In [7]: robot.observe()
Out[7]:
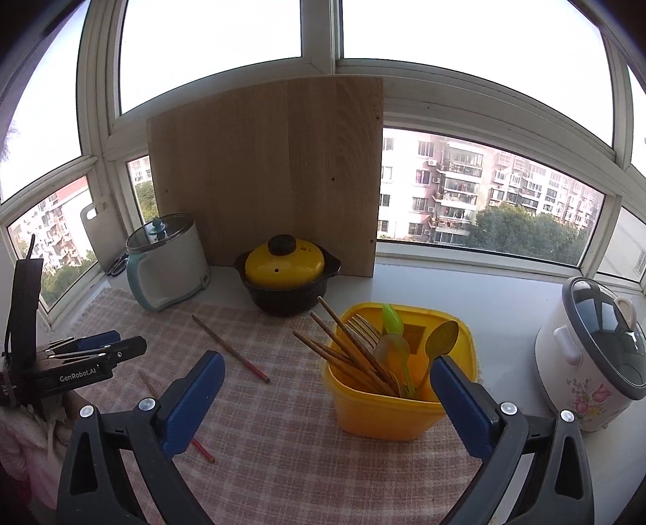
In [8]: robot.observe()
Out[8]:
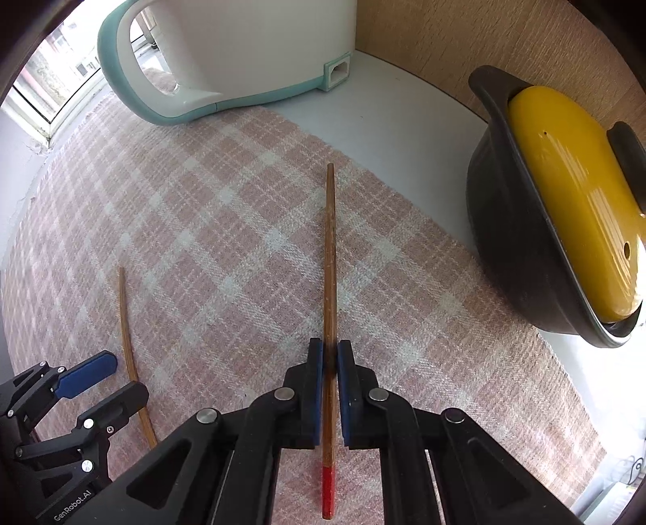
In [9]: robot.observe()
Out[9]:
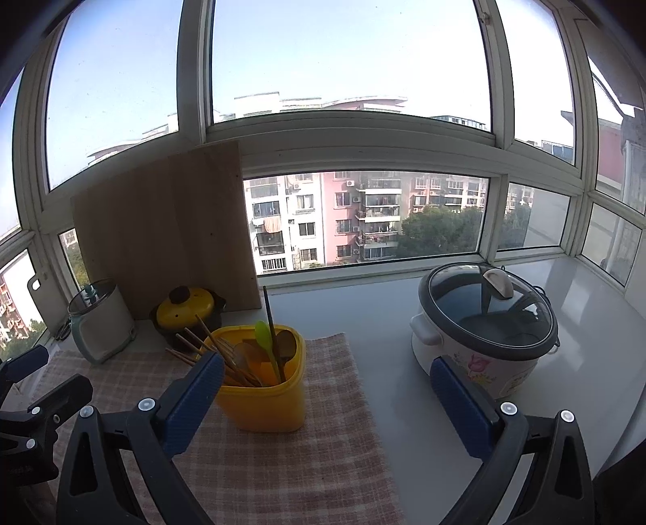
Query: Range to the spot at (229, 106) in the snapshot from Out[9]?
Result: 18.8 inches
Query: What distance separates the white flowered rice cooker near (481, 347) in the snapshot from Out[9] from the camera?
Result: 10.9 inches
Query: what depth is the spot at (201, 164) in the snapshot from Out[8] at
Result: 6.0 inches
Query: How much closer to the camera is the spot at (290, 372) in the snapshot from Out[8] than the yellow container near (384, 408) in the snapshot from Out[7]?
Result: 3.3 inches
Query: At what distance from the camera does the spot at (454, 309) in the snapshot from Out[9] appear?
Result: 13.6 inches
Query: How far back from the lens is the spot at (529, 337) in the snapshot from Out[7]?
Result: 14.6 inches
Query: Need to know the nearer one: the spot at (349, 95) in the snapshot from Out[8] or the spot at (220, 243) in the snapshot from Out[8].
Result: The spot at (220, 243) in the snapshot from Out[8]
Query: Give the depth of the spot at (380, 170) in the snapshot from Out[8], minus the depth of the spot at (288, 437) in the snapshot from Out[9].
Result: -7.0 inches
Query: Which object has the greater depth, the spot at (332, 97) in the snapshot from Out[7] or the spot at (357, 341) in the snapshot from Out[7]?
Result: The spot at (332, 97) in the snapshot from Out[7]
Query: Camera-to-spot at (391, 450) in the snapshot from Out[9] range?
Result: 11.7 inches
